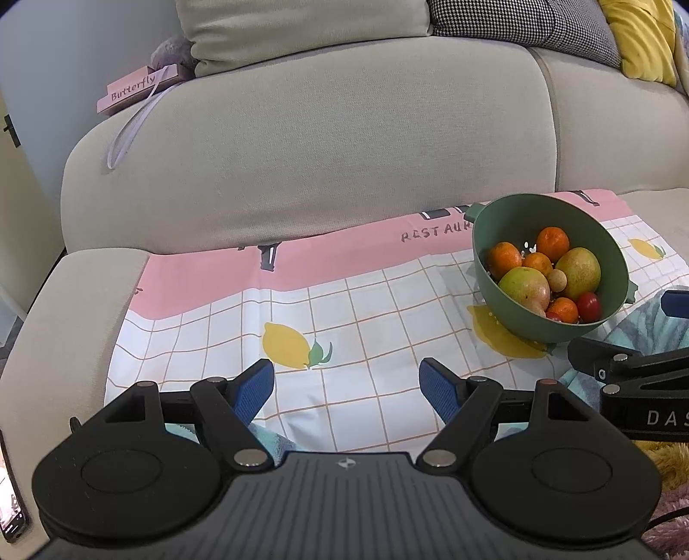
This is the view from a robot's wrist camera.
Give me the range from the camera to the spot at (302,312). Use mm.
379 mm, roughly.
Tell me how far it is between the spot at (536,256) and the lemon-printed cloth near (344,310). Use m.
0.238 m or so.
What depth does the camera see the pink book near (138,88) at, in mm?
408 mm or so.
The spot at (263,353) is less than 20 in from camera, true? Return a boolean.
true
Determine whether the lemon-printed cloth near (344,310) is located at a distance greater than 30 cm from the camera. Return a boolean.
true
